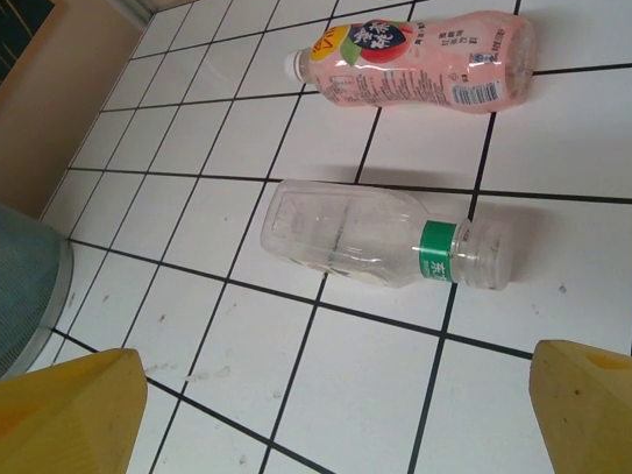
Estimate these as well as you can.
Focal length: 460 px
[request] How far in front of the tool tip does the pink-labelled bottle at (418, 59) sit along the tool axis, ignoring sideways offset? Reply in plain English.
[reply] Along where the gripper points, the separation between its tips and the pink-labelled bottle at (418, 59) is 272 millimetres.
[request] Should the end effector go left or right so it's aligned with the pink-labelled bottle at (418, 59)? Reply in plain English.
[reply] To center on the pink-labelled bottle at (418, 59), the arm must translate right.
